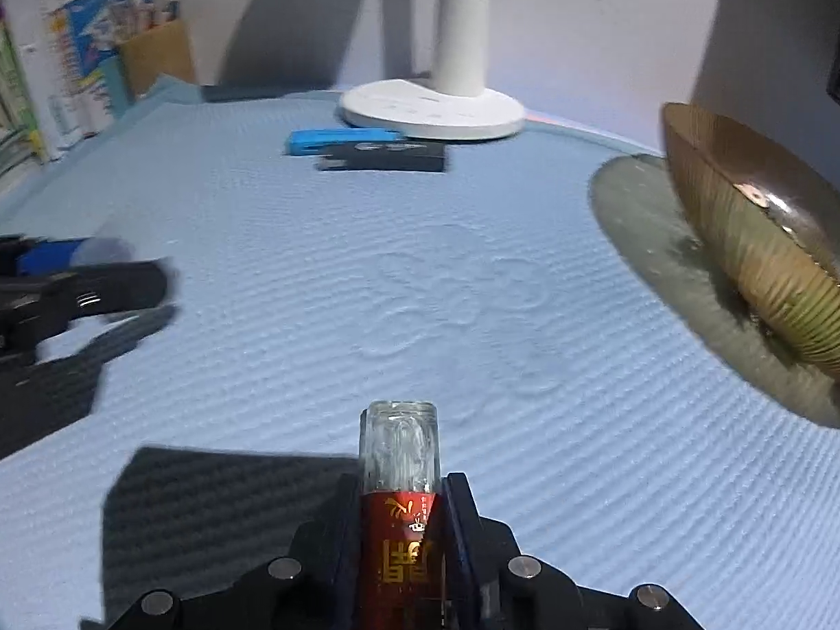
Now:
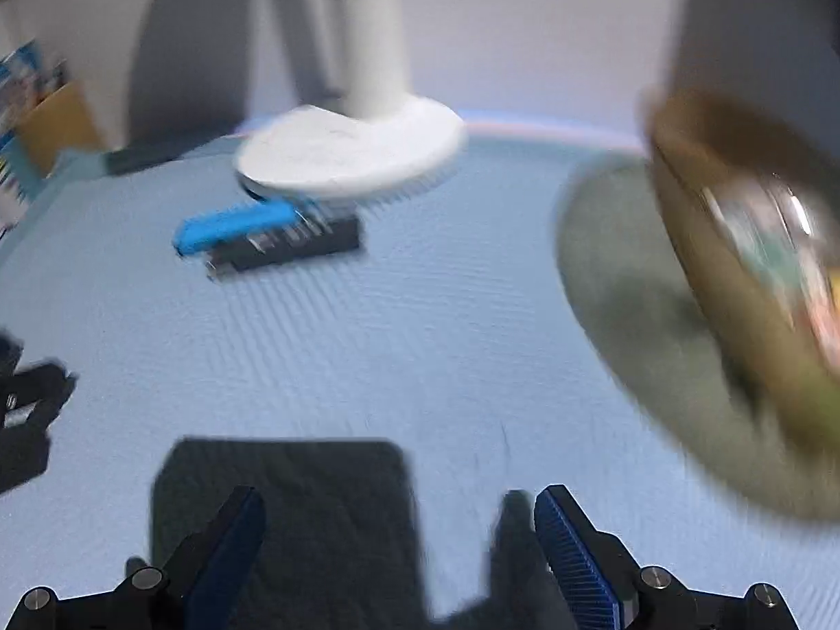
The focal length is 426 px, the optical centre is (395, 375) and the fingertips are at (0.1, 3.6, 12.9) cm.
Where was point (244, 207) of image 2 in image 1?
[349, 130]
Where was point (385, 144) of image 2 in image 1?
[464, 111]
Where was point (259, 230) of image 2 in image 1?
[367, 143]
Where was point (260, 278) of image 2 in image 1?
[363, 175]
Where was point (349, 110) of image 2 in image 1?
[434, 85]
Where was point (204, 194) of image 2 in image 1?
[304, 122]
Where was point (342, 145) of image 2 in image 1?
[429, 105]
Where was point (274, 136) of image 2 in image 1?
[371, 91]
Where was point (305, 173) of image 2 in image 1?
[400, 117]
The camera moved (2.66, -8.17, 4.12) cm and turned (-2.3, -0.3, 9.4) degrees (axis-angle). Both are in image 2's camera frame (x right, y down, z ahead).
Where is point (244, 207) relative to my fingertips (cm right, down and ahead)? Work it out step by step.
In image 1: (349, 130)
Lens distortion: too large to triangulate
Estimated depth ≈ 21.5 cm
Right of the camera ≈ -8.5 cm
Down from the camera ≈ -9.4 cm
Offset = (right, down, depth) − fingertips = (-8.5, -9.4, 21.5) − (0.1, 3.6, 12.9) = (-8.6, -13.0, 8.6) cm
Between the fingers? no
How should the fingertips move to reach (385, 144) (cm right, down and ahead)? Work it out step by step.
In image 1: (464, 111)
Lens distortion: too large to triangulate
Estimated depth ≈ 23.3 cm
Right of the camera ≈ -0.6 cm
Down from the camera ≈ -14.1 cm
Offset = (right, down, depth) − fingertips = (-0.6, -14.1, 23.3) − (0.1, 3.6, 12.9) = (-0.7, -17.7, 10.4) cm
Between the fingers? no
